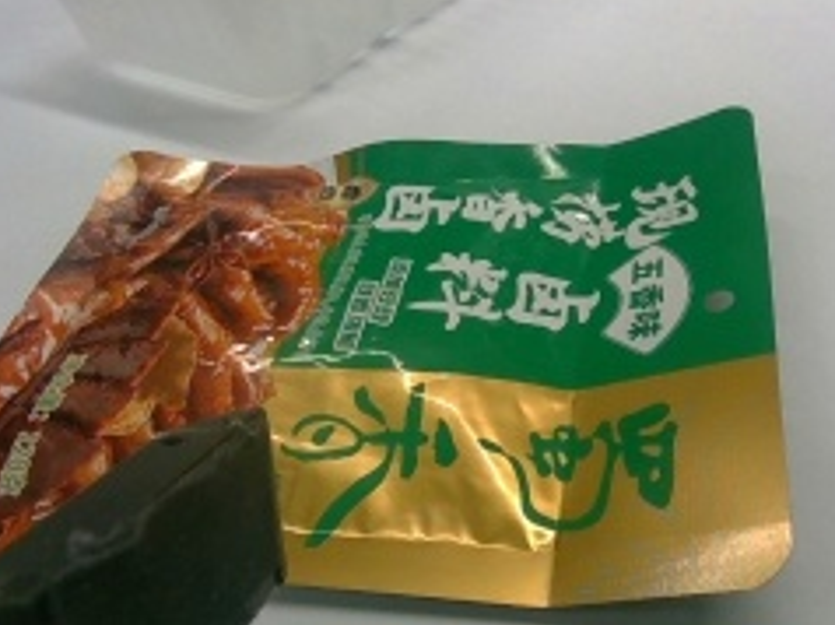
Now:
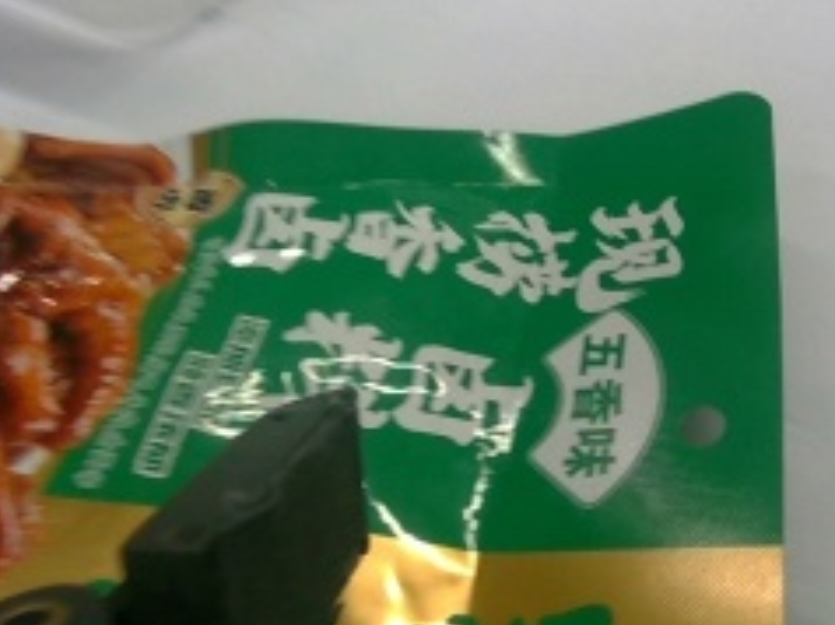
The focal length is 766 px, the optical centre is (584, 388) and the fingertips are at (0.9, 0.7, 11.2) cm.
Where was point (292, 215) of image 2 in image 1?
[420, 198]
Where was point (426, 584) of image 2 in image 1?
[541, 408]
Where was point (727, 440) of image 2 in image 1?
[736, 305]
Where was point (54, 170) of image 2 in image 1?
[233, 184]
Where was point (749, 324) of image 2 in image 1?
[745, 243]
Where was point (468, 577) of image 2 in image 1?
[568, 405]
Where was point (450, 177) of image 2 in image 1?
[528, 173]
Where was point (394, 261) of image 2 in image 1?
[496, 223]
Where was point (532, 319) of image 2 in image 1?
[595, 256]
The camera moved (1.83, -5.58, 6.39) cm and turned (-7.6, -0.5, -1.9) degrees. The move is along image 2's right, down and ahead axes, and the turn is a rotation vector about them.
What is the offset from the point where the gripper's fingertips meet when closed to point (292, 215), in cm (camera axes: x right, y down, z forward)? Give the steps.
Match in image 1: (420, 198)
Lens distortion: small
Without the rotation = (420, 198) rotated by (7.6, 0.5, 1.9) degrees = (428, 81)
Disparity in x = 428 − 292 = 136 px
Pixels from centre = 428 − 584 = -156 px
Depth = (focal length × move right − pixels from centre × move ahead) / disparity = (766 × 1.83 − (-156) × 6.39) / 136 = (1401.78 − (-996.84)) / 136 = 2398.62 / 136 = 17.6 cm
Right of the camera = (x − centre x) × depth / focal length = (292 − 584) × 17.6 / 766 = -6.7 cm
Down from the camera = (y − centre y) × depth / focal length = (215 − 388) × 17.6 / 766 = -4.0 cm
From the fingertips = (right, down, depth) − fingertips = (-6.7, -4.0, 17.6) − (0.9, 0.7, 11.2) = (-7.6, -4.7, 6.4) cm
Would closing now pinch that exact spot? no
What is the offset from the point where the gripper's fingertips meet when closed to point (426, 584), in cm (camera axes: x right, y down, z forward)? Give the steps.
Match in image 1: (541, 408)
Lens distortion: small
Without the rotation = (541, 408) rotated by (7.6, 0.5, 1.9) degrees = (549, 305)
Disparity in y = 305 − 584 = -279 px
Pixels from centre = 305 − 388 = -83 px
Depth = (focal length × move down − pixels from centre × move ahead) / disparity = (766 × (-5.58) − (-83) × 6.39) / (-279) = (-4274.28 − (-530.37)) / (-279) = -3743.91 / (-279) = 13.4 cm
Right of the camera = (x − centre x) × depth / focal length = (426 − 584) × 13.4 / 766 = -2.8 cm
Down from the camera = (y − centre y) × depth / focal length = (584 − 388) × 13.4 / 766 = 3.4 cm
From the fingertips = (right, down, depth) − fingertips = (-2.8, 3.4, 13.4) − (0.9, 0.7, 11.2) = (-3.7, 2.7, 2.2) cm
Would closing now pinch that exact spot? no
